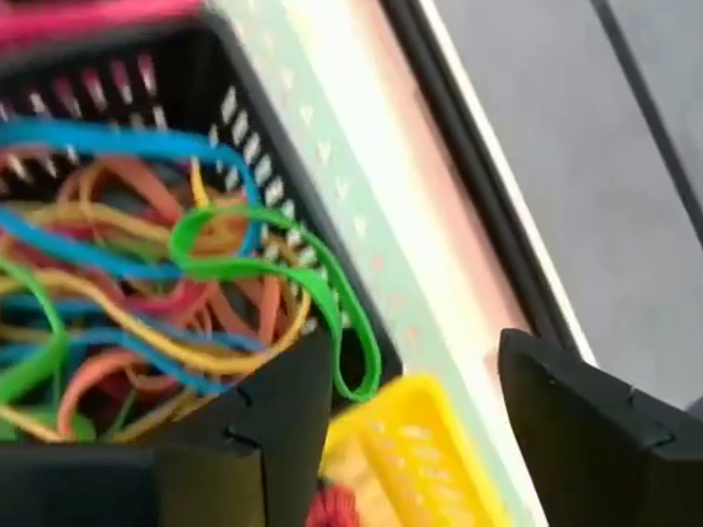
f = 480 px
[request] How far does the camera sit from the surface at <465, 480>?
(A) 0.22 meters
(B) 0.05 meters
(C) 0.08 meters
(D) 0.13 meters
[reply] D
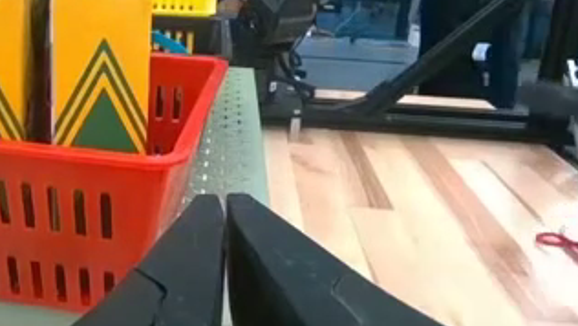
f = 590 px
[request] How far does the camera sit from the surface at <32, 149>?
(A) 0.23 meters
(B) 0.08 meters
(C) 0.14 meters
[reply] C
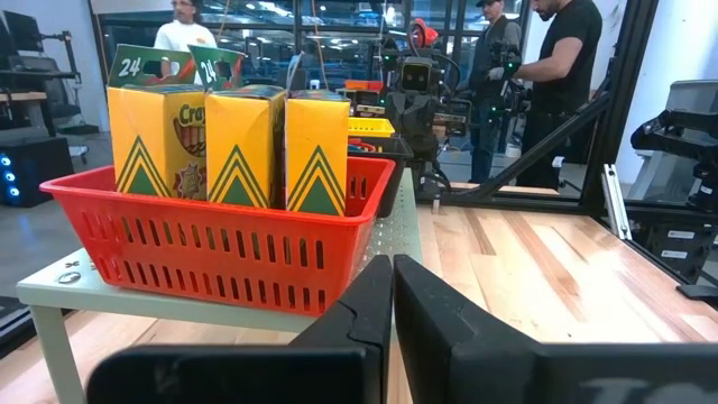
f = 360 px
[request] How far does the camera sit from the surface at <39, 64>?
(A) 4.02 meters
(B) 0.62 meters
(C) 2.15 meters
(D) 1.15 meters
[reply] A
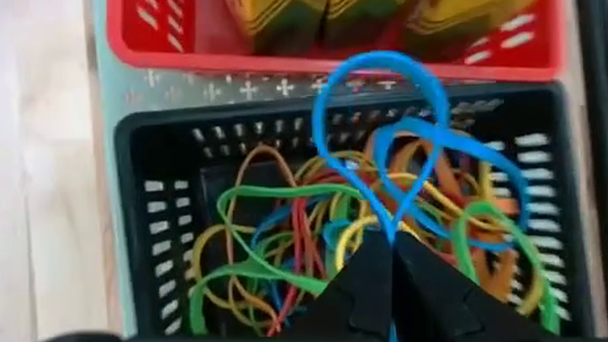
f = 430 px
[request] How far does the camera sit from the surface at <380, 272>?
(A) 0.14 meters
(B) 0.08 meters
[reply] B
